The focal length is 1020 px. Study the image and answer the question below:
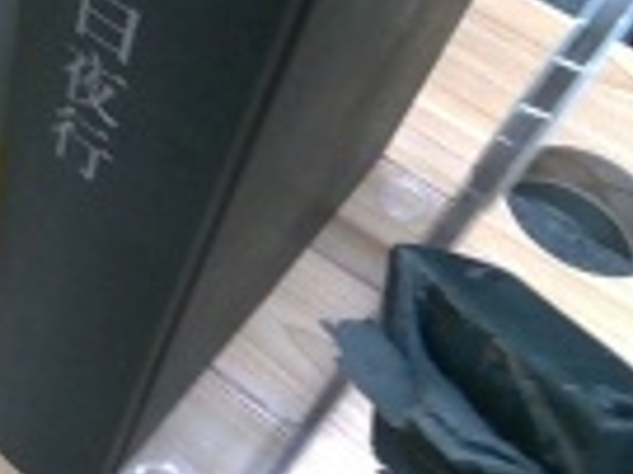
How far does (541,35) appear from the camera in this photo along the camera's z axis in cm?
38.7

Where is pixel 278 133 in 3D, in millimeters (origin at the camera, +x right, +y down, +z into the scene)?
(-6, -15, 154)

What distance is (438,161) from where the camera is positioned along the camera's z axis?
329mm

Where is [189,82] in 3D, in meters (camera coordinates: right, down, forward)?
(-0.017, -0.021, 0.136)

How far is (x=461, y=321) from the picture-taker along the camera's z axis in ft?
0.309

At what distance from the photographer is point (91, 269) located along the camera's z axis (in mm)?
167

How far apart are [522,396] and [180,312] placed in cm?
9.5

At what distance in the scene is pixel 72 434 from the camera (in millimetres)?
202

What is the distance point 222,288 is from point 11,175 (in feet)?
0.166

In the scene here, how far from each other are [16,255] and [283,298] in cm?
11.2

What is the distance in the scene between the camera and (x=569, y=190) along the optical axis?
342 mm

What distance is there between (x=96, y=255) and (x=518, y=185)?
7.81 inches

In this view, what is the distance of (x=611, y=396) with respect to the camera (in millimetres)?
80

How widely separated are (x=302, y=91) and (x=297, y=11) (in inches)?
0.99

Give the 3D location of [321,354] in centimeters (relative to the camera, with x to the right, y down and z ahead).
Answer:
(0.0, 3.0, 27.1)

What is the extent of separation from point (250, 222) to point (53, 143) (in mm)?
39

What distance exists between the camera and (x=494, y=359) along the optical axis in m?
0.089

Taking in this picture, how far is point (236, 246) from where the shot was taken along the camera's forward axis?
18.0 cm
